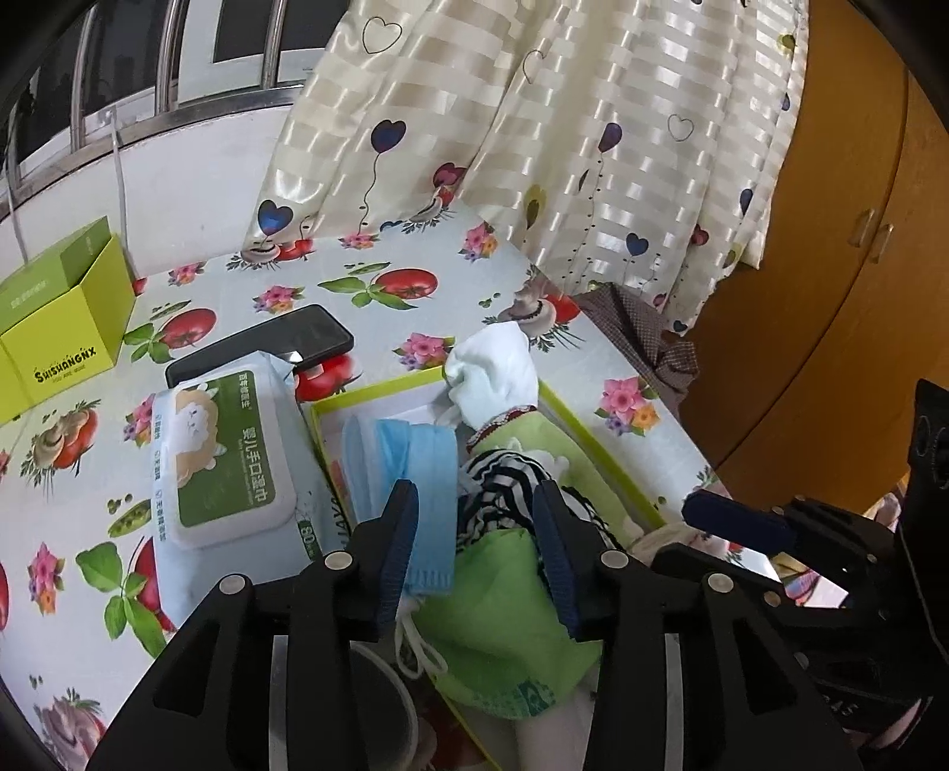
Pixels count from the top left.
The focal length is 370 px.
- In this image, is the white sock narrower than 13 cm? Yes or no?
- Yes
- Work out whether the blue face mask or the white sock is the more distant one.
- the white sock
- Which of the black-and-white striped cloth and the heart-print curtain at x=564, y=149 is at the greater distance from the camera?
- The heart-print curtain is the more distant one.
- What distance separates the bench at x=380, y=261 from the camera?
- Depth: 41.6 cm.
